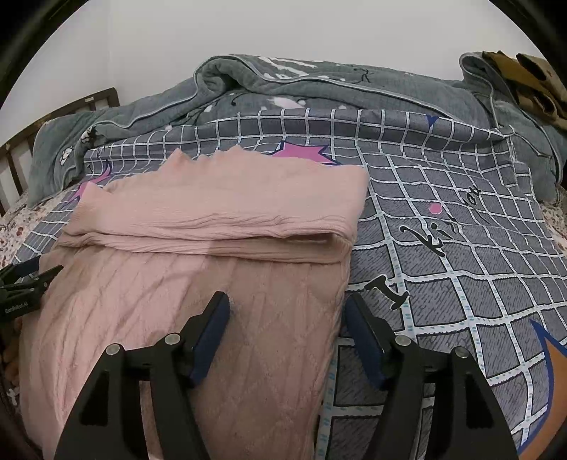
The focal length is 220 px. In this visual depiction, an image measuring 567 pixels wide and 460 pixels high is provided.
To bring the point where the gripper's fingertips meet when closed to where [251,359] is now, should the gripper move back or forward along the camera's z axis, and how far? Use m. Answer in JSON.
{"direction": "back", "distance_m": 0.038}

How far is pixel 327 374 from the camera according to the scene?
3.37 inches

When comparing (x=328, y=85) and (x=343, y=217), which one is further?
(x=328, y=85)

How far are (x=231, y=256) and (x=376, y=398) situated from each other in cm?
12.4

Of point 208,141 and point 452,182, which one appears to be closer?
point 452,182

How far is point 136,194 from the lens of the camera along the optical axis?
217 millimetres

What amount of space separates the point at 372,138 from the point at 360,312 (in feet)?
1.107

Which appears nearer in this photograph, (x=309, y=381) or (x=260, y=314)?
(x=309, y=381)

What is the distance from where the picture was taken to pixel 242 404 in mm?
73

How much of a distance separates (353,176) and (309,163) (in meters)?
0.082

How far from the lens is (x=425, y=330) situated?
9.0 cm

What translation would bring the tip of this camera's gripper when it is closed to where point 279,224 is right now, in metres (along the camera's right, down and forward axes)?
(-0.007, -0.048, 0.018)

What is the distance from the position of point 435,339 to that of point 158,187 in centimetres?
31.7

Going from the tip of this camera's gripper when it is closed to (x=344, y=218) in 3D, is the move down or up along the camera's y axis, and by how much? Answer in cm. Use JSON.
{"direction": "up", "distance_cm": 5.2}

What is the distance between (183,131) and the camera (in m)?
0.365

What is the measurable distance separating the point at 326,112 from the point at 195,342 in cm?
36.4

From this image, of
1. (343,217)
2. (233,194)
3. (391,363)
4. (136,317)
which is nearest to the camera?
(391,363)

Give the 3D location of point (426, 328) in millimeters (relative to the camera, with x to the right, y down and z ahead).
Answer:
(73, 46, 91)

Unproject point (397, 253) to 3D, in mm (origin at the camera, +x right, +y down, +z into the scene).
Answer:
(78, 9, 143)

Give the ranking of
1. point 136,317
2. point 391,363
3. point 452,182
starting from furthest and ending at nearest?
1. point 452,182
2. point 136,317
3. point 391,363

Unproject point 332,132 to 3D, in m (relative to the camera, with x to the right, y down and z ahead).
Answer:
(0.077, -0.189, 0.339)

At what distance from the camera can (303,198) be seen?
175 mm

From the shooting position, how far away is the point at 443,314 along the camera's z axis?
95mm

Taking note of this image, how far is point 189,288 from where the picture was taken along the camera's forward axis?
0.125m

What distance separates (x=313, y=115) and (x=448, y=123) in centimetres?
23.8

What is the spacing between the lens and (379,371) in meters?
0.062

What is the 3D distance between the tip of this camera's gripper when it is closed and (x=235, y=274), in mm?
38
